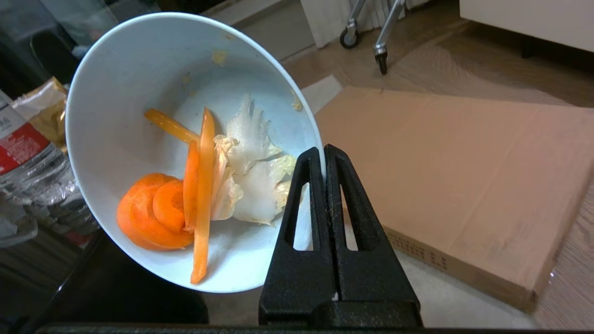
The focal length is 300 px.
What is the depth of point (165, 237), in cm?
16.3
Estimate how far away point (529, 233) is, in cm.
49.1
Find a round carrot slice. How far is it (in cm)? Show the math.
Position in the image: (168, 201)
Opposite edges: (167, 182), (169, 229)
Span in the image = sqrt((169 - 167)^2 + (229 - 182)^2) = 47 px
True span: about 2.5 cm
Depth = focal length * true span / span in the image = 300 * 2.5 / 47 = 16.0 cm
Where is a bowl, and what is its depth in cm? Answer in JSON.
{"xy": [174, 63], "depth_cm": 15.0}
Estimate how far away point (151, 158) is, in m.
0.186
